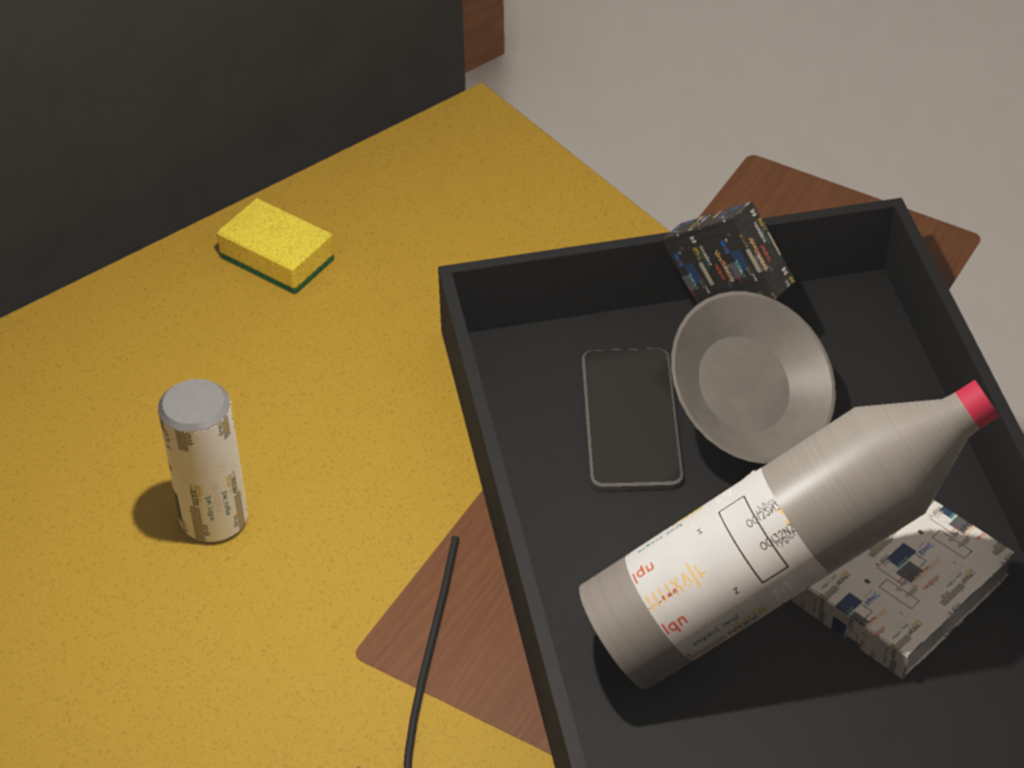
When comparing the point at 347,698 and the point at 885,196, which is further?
the point at 885,196

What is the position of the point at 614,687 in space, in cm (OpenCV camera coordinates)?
(7.4, 21.9, 148.7)

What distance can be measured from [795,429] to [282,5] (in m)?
0.600

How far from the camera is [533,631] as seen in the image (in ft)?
4.736

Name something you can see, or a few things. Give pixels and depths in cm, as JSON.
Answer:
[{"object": "can", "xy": [203, 459], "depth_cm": 151.7}, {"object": "phone", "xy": [631, 420], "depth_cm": 165.8}]

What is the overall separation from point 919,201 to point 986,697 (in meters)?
1.742

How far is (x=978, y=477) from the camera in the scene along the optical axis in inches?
63.86

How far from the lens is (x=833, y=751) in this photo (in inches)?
56.96

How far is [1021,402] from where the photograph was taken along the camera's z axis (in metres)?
2.830

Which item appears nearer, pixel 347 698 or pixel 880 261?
pixel 347 698

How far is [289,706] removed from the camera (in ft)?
4.865

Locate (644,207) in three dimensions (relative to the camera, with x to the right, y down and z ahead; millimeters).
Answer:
(201, -268, 3120)

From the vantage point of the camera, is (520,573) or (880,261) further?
(880,261)

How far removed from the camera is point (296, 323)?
175.6cm

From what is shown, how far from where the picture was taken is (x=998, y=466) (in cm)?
159.2

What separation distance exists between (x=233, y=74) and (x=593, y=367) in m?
0.432

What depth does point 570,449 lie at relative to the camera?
1.648 m

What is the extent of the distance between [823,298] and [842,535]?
0.408 meters
